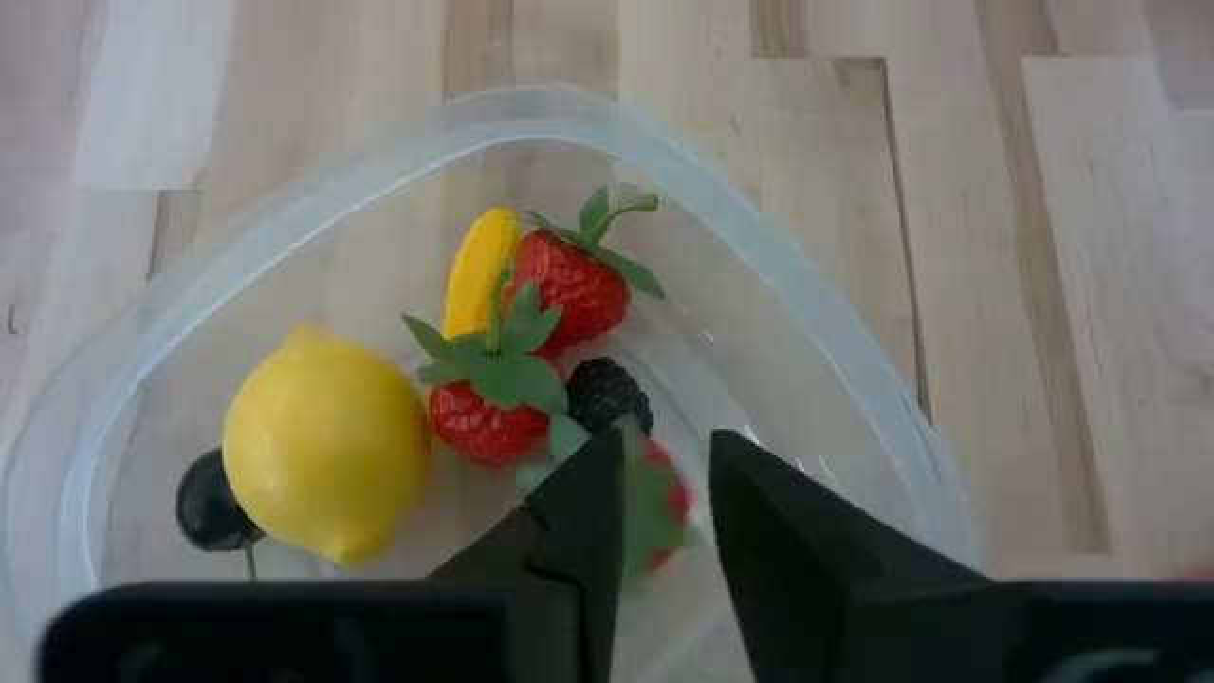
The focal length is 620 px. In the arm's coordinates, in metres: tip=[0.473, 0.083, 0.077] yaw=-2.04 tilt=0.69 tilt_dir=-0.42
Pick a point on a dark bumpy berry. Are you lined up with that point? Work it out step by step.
Dark bumpy berry: pixel (607, 395)
Where the gripper would land if lowered straight down: (660, 491)
Gap right in the picture ≈ -0.014 m
Gap up in the picture ≈ 0.020 m
Picture right, in the arm's axes = (cos(yaw), sin(yaw)) = (cos(-2.04), sin(-2.04)) = (-0.452, -0.892)
Picture up, in the arm's axes = (-sin(yaw), cos(yaw)) = (0.892, -0.452)
Move = gap right × picture right + gap up × picture up = -0.014 × (-0.452, -0.892) + 0.020 × (0.892, -0.452) = (0.024, 0.003) m
New position = tip + move = (0.473, 0.083) + (0.024, 0.003) = (0.497, 0.086) m
Distance to move = √(0.024² + 0.003²) = 0.024 m
Lined up (within 0.02 m)? 0.024 ≥ 0.02, so no
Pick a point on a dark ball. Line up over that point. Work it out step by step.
Dark ball: pixel (215, 501)
Where the gripper would land if lowered straight down: (660, 491)
Gap right in the picture ≈ -0.107 m
Gap up in the picture ≈ -0.005 m
Picture right, in the arm's axes = (cos(yaw), sin(yaw)) = (cos(-2.04), sin(-2.04)) = (-0.452, -0.892)
Picture up, in the arm's axes = (-sin(yaw), cos(yaw)) = (0.892, -0.452)
Move = gap right × picture right + gap up × picture up = -0.107 × (-0.452, -0.892) + (-0.005) × (0.892, -0.452) = (0.044, 0.098) m
New position = tip + move = (0.473, 0.083) + (0.044, 0.098) = (0.517, 0.181) m
Distance to move = √(0.044² + 0.098²) = 0.107 m
Lined up to begin with (within 0.02 m)? 0.107 ≥ 0.02, so no
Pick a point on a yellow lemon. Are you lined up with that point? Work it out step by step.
Yellow lemon: pixel (327, 443)
Where the gripper would land if lowered straight down: (660, 491)
Gap right in the picture ≈ -0.070 m
Gap up in the picture ≈ 0.005 m
Picture right, in the arm's axes = (cos(yaw), sin(yaw)) = (cos(-2.04), sin(-2.04)) = (-0.452, -0.892)
Picture up, in the arm's axes = (-sin(yaw), cos(yaw)) = (0.892, -0.452)
Move = gap right × picture right + gap up × picture up = -0.070 × (-0.452, -0.892) + 0.005 × (0.892, -0.452) = (0.036, 0.060) m
New position = tip + move = (0.473, 0.083) + (0.036, 0.060) = (0.509, 0.143) m
Distance to move = √(0.036² + 0.060²) = 0.070 m
Lined up (within 0.02 m)? 0.070 ≥ 0.02, so no
